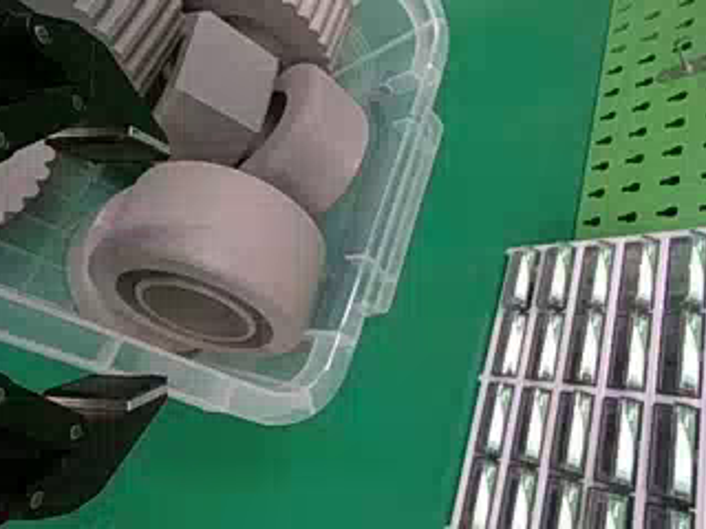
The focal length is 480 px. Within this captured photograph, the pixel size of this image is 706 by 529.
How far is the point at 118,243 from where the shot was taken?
193mm

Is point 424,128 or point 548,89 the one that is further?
point 548,89

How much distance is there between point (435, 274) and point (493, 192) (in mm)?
151

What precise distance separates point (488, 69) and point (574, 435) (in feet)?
1.430

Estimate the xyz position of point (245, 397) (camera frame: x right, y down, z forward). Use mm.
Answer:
(-44, 56, 200)

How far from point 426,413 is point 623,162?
50.2 cm

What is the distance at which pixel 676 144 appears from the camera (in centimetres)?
64.7

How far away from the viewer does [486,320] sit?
54.9 cm

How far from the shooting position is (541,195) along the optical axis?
648mm

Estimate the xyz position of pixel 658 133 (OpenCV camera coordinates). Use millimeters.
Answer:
(446, -192, 674)

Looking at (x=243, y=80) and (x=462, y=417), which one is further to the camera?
(x=462, y=417)

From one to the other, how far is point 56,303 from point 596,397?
434 mm

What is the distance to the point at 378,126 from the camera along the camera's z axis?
1.003 ft

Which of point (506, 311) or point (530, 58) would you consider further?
point (530, 58)

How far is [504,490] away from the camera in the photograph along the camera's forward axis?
0.448 m

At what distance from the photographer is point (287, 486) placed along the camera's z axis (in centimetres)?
36.7

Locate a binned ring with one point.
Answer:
(257, 221)

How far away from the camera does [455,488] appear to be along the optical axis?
493mm
